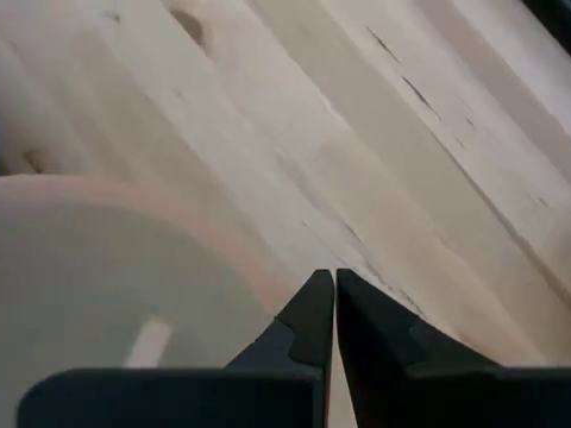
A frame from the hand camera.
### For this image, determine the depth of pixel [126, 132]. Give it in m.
About 0.218 meters.

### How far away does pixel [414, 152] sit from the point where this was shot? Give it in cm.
About 24.5 centimeters.

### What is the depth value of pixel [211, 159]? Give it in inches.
About 8.7 inches.

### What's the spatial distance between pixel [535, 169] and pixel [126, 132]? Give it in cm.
About 26.3 centimeters.

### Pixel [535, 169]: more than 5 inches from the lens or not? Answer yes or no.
Yes.

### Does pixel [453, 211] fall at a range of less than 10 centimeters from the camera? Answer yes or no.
No.

